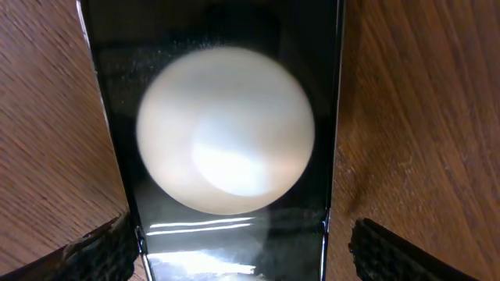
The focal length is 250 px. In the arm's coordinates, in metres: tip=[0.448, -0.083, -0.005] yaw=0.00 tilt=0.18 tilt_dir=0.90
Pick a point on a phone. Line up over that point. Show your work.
Phone: pixel (242, 254)
Where the gripper would land: (247, 229)
Offset right in the picture ≈ -0.002 m
Offset up in the picture ≈ -0.012 m
Picture right, in the arm's axes = (cos(yaw), sin(yaw)) = (cos(0.00), sin(0.00)) = (1.000, 0.000)
Picture up, in the arm's axes = (-sin(yaw), cos(yaw)) = (0.000, 1.000)
Move = offset right × picture right + offset up × picture up = -0.002 × (1.000, 0.000) + (-0.012) × (0.000, 1.000) = (-0.002, -0.012) m
Target = tip + move = (0.448, -0.083) + (-0.002, -0.012) = (0.446, -0.095) m
Length of the move = √((-0.002)² + (-0.012)²) = 0.012 m
Already lined up (within 0.02 m)? 0.012 < 0.02, so yes
